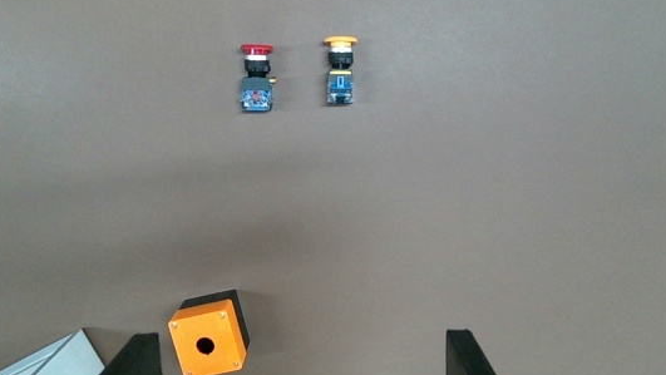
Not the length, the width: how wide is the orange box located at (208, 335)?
about 0.081m
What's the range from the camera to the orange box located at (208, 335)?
about 0.578m
